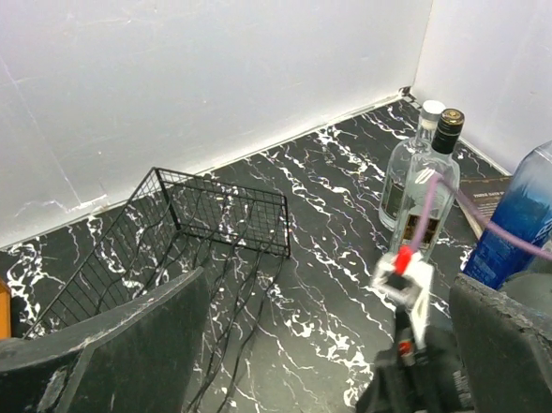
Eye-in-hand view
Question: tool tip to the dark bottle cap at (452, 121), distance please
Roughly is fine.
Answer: 375 millimetres.

